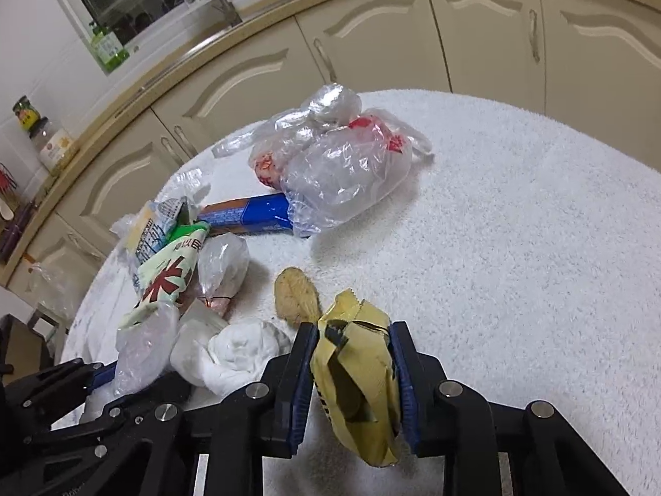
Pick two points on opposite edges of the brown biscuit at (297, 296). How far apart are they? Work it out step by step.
True size ≈ 2.2 cm
Edge pixels: (274, 301), (318, 293)
Apparent size = √((318 - 274)² + (301 - 293)²) = 45 px
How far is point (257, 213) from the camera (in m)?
0.190
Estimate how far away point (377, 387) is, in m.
0.089
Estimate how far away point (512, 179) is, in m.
0.151
